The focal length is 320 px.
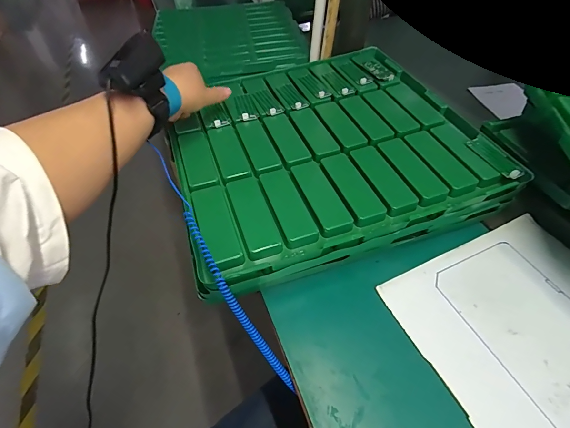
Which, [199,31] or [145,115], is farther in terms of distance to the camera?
[199,31]

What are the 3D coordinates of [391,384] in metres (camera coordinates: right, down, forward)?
(0.099, 0.159, 0.295)

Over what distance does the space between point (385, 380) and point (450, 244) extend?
0.187 m

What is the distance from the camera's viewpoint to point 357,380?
0.302 m

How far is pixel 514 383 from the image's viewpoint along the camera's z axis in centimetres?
29.1

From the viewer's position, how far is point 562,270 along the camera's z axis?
0.361 meters

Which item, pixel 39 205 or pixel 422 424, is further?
pixel 422 424

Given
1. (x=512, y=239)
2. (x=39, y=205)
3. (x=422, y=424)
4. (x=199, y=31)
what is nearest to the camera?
(x=39, y=205)

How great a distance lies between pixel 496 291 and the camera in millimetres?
349

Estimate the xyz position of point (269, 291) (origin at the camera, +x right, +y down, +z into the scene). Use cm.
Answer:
(-1.7, 8.8, 35.9)

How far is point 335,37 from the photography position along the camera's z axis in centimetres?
60.3

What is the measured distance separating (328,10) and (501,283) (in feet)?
1.701

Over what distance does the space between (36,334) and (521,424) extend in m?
1.331

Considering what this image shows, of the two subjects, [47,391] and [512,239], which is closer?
[512,239]

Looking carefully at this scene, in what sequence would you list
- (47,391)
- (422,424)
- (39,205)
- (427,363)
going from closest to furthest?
(39,205)
(422,424)
(427,363)
(47,391)

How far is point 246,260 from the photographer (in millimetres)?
327

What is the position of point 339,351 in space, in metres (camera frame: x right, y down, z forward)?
(0.056, 0.140, 0.324)

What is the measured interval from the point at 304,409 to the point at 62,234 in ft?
0.845

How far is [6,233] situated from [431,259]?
15.85 inches

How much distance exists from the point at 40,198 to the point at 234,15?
81.5cm

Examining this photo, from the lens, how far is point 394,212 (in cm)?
36.2

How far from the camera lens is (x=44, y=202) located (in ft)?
0.788

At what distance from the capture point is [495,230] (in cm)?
40.1
